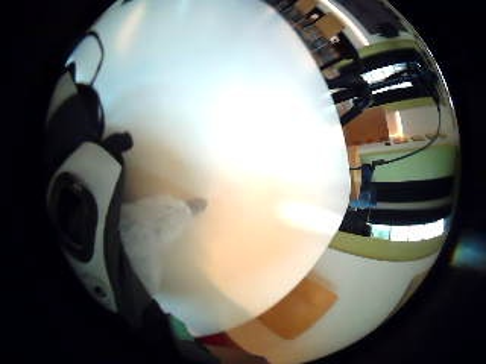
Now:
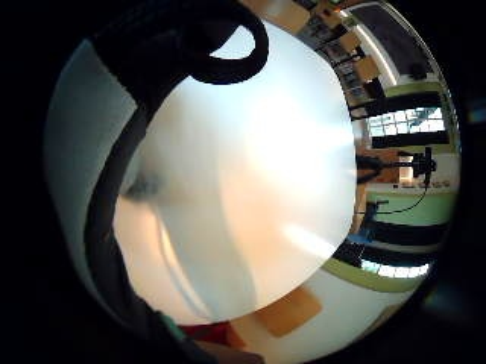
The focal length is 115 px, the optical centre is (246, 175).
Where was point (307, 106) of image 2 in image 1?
out of view
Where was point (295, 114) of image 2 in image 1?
out of view
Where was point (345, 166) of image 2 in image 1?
[286, 45]
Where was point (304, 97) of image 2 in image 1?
out of view
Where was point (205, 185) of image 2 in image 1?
out of view
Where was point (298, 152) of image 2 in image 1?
out of view
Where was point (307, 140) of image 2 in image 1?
out of view
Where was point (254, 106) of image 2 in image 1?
out of view
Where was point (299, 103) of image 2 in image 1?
out of view
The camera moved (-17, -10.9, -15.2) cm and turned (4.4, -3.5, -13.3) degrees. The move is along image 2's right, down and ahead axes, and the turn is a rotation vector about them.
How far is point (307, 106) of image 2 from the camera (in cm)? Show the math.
Same point in image 1: out of view, so can't triangulate
Depth by eye ≈ 17.0 cm
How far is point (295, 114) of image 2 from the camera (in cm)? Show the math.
Same point in image 1: out of view, so can't triangulate
Depth by eye ≈ 15.9 cm
